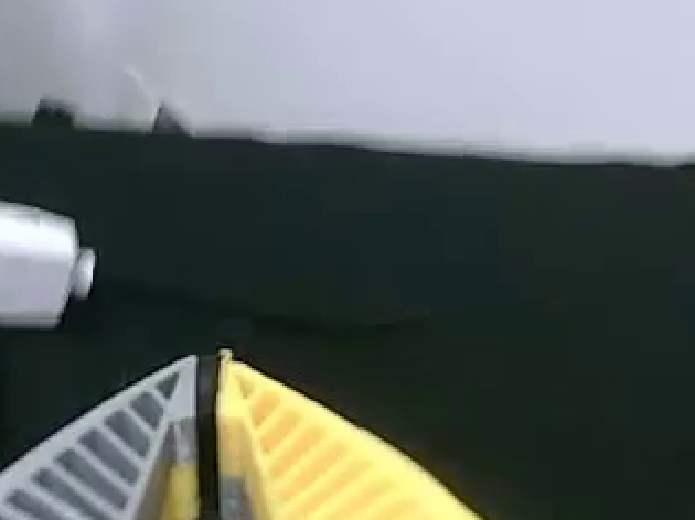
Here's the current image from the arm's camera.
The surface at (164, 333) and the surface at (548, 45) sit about 68.5 centimeters from each other.
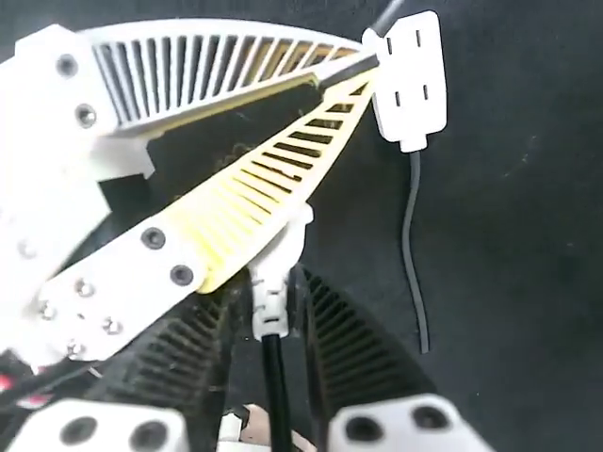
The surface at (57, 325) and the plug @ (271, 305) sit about 5.5 centimeters from each other.
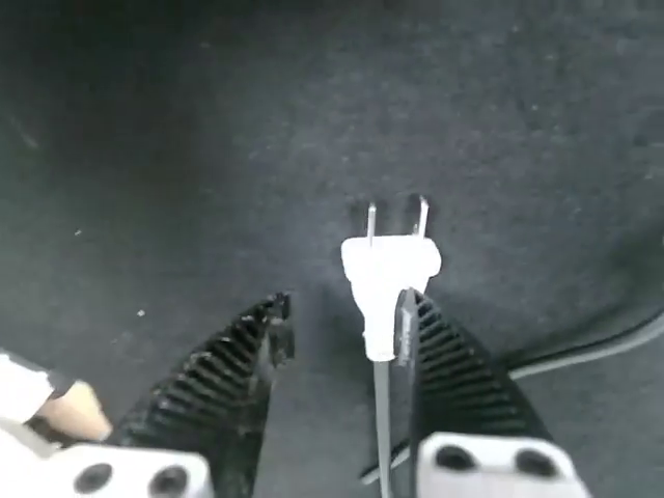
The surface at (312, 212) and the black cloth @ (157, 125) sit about 4.5 centimeters from each other.
